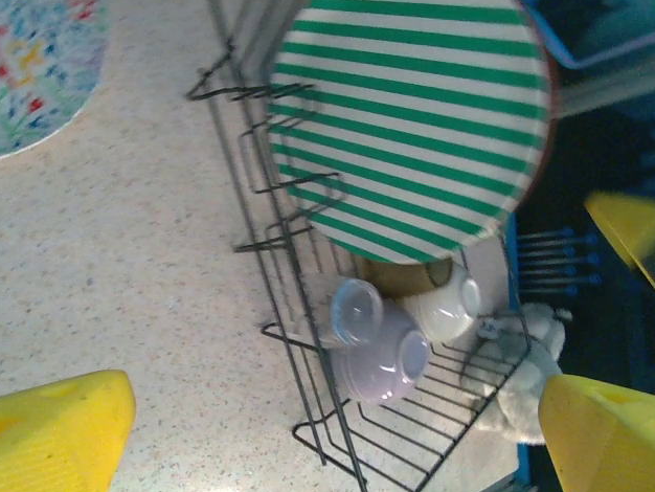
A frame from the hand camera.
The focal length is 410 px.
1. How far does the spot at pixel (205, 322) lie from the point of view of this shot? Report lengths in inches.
14.2 in
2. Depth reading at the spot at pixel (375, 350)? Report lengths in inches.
15.6 in
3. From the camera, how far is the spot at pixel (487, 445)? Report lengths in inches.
25.9 in
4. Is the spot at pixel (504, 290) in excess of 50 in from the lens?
no
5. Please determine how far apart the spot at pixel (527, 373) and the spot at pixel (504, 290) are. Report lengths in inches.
8.8 in
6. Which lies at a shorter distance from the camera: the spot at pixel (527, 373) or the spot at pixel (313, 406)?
the spot at pixel (313, 406)
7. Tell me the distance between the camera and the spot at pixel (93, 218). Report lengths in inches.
12.2 in
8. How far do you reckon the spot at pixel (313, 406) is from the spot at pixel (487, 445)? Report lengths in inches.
15.4 in
